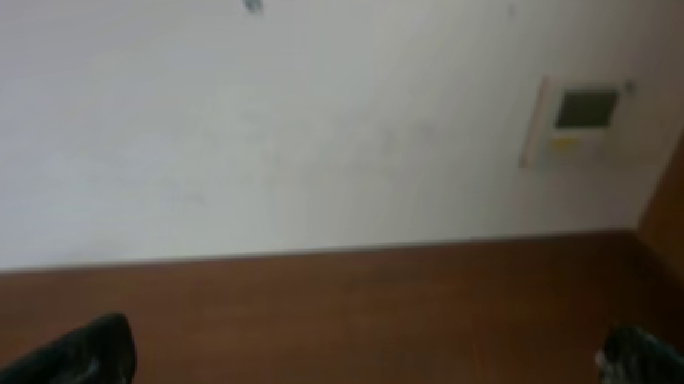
point (155, 243) vs point (34, 347) closest: point (34, 347)
est. distance point (34, 347) to point (79, 15) (centimetres): 34.9
camera depth of point (113, 183) (centimetres): 56.7
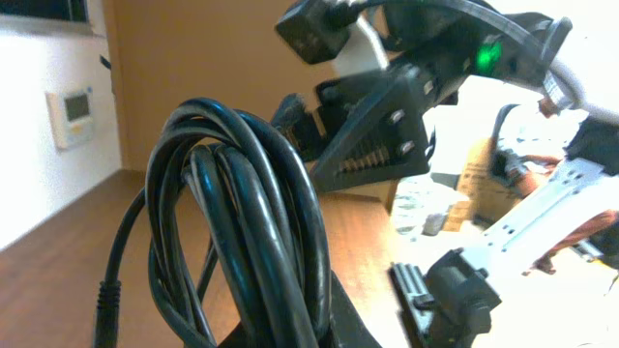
point (595, 314) vs point (451, 209) closest: point (595, 314)
est. distance point (451, 209) to point (595, 314) (centimetres): 105.3
camera depth of point (544, 157) (centimetres): 225.4
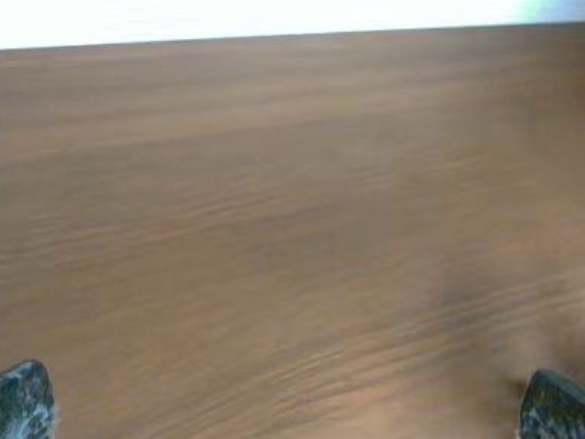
point (299, 427) vs point (187, 180) closest: point (299, 427)
est. distance point (287, 30) to point (219, 243) (centimetres): 32.5
camera depth of point (219, 243) (centimetres): 40.3
